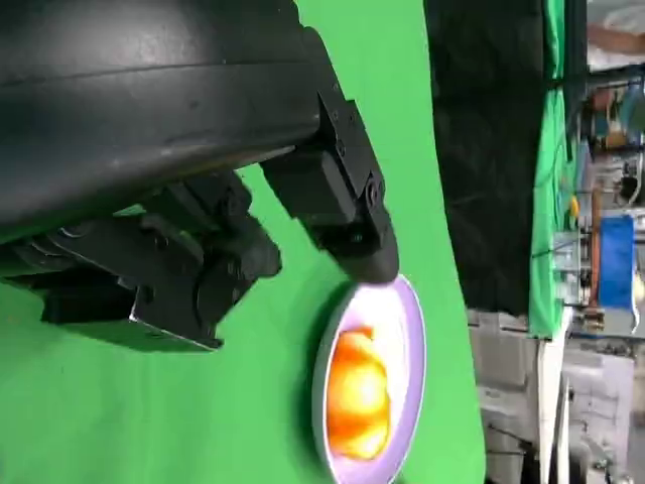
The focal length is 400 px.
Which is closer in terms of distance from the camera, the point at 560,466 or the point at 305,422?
the point at 305,422

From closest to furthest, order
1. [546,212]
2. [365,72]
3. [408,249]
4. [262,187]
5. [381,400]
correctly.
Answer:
[262,187], [381,400], [365,72], [408,249], [546,212]

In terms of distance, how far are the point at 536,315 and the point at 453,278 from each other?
59.5 cm

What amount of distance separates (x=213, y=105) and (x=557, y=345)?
1690 mm

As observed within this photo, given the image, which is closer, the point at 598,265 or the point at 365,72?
the point at 365,72

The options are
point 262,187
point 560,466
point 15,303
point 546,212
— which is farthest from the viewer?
point 560,466

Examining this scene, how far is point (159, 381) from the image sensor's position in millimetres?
198

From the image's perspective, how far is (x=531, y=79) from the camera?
2.616 feet

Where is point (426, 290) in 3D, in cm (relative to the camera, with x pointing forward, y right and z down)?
(51.0, 12.7, 6.1)

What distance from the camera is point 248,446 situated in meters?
0.248

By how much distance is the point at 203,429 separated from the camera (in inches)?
8.62

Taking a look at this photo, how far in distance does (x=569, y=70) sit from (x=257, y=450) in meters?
0.986

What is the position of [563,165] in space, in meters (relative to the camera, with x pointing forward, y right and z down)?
(1.060, 0.635, -0.210)

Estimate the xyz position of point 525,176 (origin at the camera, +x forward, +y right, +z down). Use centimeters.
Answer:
(90.0, 45.0, -15.3)

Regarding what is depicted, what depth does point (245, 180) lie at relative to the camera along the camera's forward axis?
0.816ft

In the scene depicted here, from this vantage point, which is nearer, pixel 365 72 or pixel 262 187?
pixel 262 187

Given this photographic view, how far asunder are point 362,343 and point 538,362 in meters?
1.121

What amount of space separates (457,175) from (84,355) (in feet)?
3.084

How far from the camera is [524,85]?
0.804m

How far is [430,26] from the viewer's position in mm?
853

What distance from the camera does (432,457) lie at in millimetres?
528

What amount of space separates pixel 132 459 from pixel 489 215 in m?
0.960

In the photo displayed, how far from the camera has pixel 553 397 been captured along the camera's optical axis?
1415 mm
